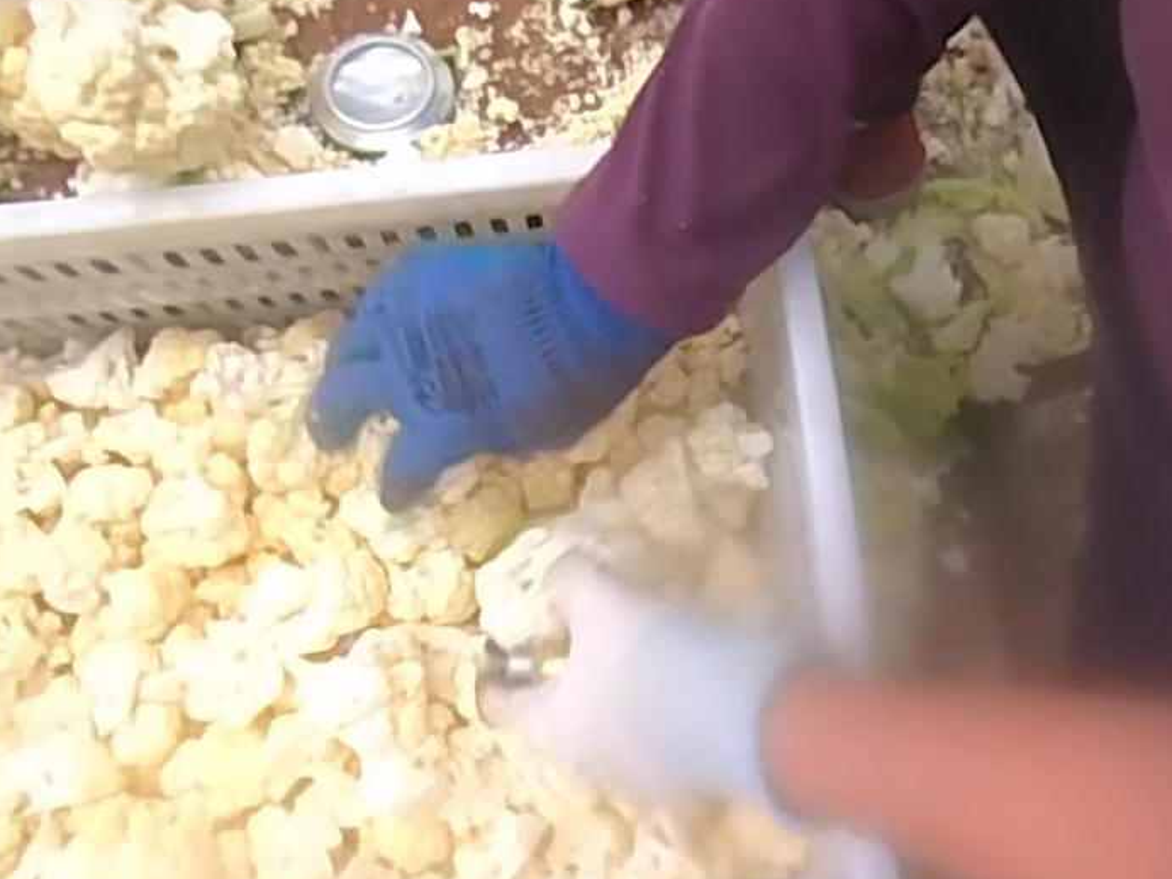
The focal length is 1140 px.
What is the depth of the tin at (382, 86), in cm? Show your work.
Edge pixels: (308, 94), (457, 94)
Real size ≈ 6.8 cm
Size in the image = 457 − 308 = 149 px
Depth = focal length × real size ÷ size in the image = 1140 × 6.8 ÷ 149 = 52.0 cm
